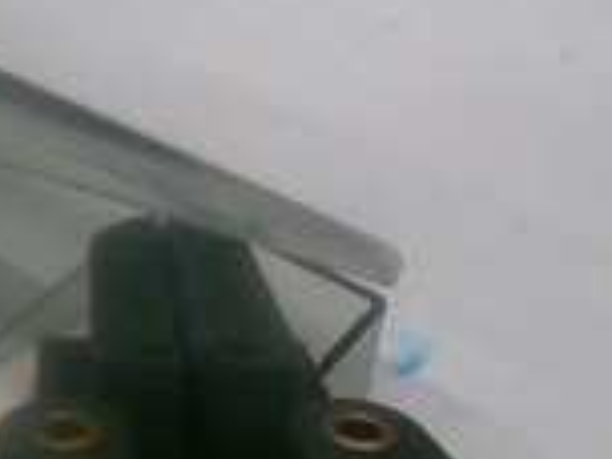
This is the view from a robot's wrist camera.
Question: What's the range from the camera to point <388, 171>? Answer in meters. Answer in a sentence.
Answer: Point <388, 171> appears at a camera distance of 0.25 m.

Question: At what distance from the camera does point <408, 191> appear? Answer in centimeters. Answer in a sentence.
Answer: The z-distance from the camera to point <408, 191> is 24 cm.

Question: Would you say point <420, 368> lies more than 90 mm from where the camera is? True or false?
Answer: True

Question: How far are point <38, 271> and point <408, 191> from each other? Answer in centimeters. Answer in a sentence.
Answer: The straight-line distance between point <38, 271> and point <408, 191> is 10 cm.

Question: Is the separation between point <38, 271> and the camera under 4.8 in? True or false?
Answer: False

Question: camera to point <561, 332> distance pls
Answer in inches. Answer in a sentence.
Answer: From the lens, point <561, 332> is about 8 in away.

